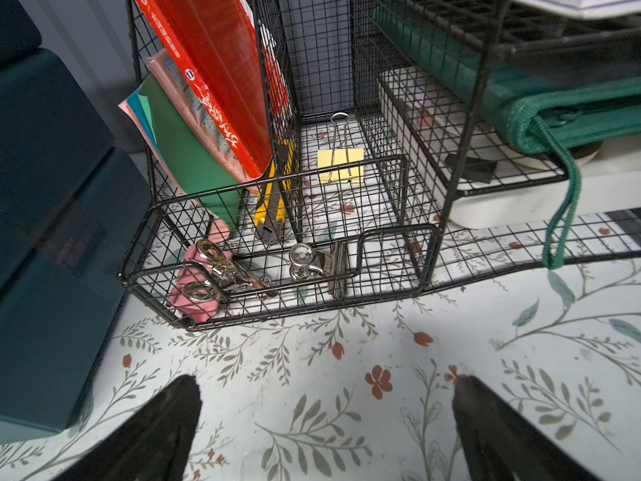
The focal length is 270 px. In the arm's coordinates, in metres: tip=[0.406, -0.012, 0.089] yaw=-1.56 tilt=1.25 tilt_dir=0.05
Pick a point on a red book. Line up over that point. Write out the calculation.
Red book: pixel (206, 31)
Spot straight below the gripper: (350, 441)
Gap right in the picture ≈ -0.098 m
Gap up in the picture ≈ 0.232 m
Picture right, in the arm's axes = (cos(yaw), sin(yaw)) = (cos(-1.56), sin(-1.56)) = (0.011, -1.000)
Picture up, in the arm's axes = (-sin(yaw), cos(yaw)) = (1.000, 0.011)
Move = gap right × picture right + gap up × picture up = -0.098 × (0.011, -1.000) + 0.232 × (1.000, 0.011) = (0.231, 0.101) m
New position = tip + move = (0.406, -0.012) + (0.231, 0.101) = (0.637, 0.089) m
Length of the move = √(0.231² + 0.101²) = 0.252 m
Lined up to begin with (within 0.02 m)? 0.252 ≥ 0.02, so no
